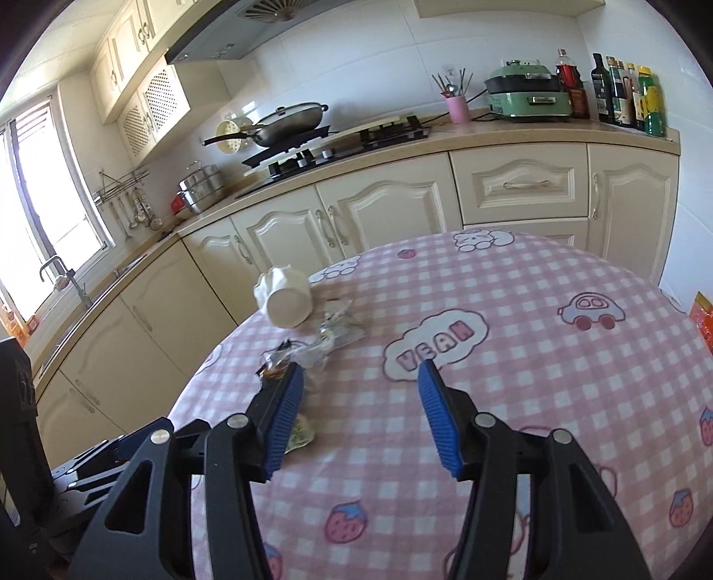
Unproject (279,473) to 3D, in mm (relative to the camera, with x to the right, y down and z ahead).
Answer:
(-59, 130, 169)

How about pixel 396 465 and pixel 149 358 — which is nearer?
pixel 396 465

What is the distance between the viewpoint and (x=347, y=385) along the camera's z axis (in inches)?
8.65

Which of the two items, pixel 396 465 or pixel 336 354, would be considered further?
pixel 336 354

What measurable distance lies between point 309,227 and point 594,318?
2.779 ft

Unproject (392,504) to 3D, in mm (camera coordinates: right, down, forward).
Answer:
(21, 125, 132)

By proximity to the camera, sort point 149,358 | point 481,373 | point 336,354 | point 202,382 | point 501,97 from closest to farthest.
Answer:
point 481,373 → point 336,354 → point 202,382 → point 501,97 → point 149,358

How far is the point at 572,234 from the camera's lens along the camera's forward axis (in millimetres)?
613

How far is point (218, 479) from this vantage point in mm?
50

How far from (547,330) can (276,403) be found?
20.8 cm

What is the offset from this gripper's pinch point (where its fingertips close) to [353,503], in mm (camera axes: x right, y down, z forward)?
(-5, 93, 10)

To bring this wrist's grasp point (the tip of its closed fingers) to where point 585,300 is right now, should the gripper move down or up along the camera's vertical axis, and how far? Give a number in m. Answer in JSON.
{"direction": "up", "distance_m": 0.035}

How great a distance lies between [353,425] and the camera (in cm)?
18.8

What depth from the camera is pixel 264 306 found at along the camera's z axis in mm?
284

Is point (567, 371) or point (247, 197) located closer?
point (567, 371)

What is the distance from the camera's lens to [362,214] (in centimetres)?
80.4

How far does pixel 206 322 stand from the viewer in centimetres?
125.0

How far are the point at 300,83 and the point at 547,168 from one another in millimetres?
1160

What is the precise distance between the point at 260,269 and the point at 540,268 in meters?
1.05

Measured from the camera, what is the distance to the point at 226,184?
1491 mm

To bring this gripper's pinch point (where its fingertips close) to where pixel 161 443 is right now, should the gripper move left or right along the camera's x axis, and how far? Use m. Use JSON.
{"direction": "left", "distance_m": 0.062}

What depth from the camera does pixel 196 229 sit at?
1046 mm

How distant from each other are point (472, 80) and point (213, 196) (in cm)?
144.5

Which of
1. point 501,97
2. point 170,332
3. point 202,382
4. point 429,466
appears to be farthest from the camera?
point 170,332

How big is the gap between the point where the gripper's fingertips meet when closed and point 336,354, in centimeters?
12.6

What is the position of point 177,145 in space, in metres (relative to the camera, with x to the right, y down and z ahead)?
(-1.244, -1.050, 1.355)

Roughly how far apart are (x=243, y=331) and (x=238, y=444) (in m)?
0.29
